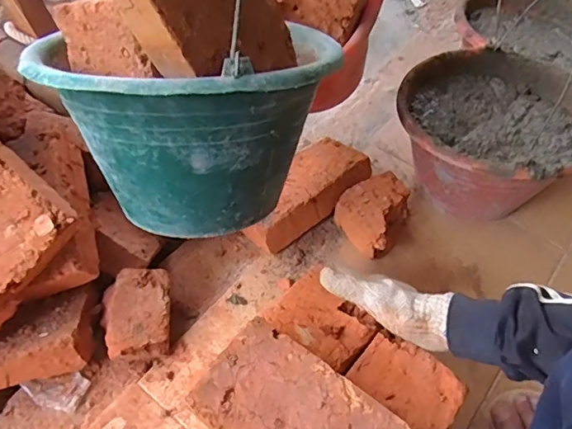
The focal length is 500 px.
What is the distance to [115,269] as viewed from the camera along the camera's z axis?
0.634m

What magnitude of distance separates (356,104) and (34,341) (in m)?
0.606

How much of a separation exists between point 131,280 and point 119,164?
0.696ft

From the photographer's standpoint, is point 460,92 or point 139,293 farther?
point 460,92

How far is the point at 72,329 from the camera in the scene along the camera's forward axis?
56.7 cm

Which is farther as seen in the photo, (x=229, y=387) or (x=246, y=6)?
(x=229, y=387)

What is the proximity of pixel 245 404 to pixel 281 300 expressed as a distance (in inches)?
5.16

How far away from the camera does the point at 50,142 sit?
23.18 inches

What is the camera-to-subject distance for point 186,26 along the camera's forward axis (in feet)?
1.114

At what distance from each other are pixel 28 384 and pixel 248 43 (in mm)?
469

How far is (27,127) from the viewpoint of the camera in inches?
26.80

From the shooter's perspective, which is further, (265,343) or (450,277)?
(450,277)

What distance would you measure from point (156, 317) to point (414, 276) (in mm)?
335

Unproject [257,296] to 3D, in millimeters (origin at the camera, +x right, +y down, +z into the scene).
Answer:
(-37, 106, 645)

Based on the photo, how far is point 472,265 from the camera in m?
0.668

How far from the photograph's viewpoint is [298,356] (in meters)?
0.450

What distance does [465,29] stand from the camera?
710 mm

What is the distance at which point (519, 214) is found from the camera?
2.314 ft

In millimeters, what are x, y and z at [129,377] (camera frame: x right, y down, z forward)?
(-187, 195, 596)

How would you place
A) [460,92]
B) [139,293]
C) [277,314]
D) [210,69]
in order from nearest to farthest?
1. [210,69]
2. [277,314]
3. [139,293]
4. [460,92]

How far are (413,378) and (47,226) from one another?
15.65 inches

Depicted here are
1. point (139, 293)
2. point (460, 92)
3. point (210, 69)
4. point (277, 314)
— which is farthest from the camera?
point (460, 92)

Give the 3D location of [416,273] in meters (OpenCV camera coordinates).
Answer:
(0.175, 0.079, 0.663)
